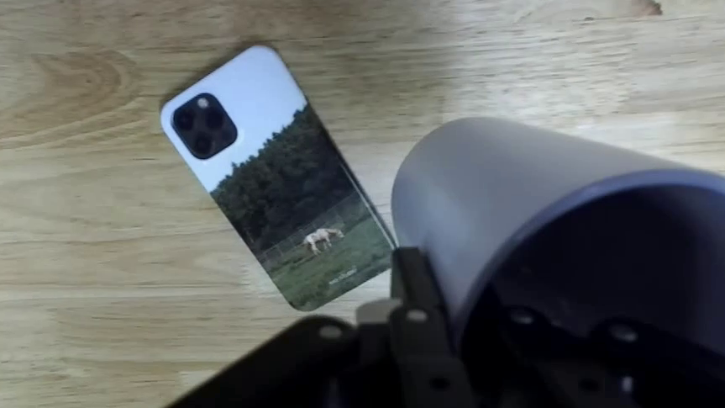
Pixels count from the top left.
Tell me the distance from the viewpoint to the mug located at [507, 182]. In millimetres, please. 150 mm.
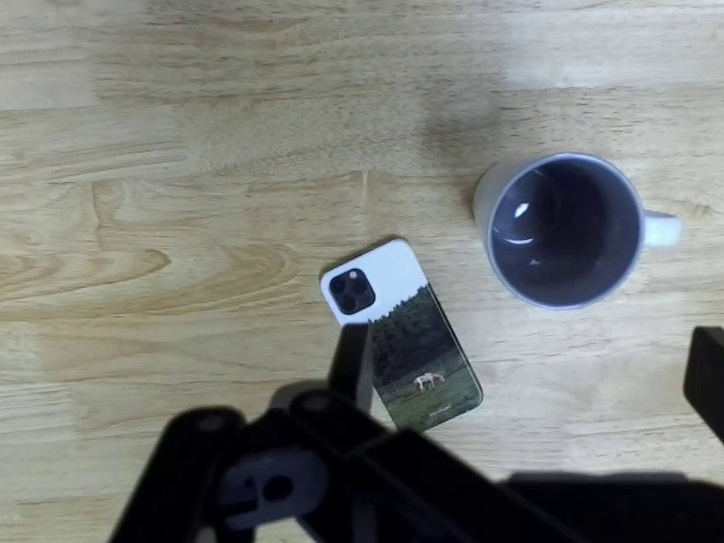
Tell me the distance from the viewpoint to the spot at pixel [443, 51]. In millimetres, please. 403 mm.
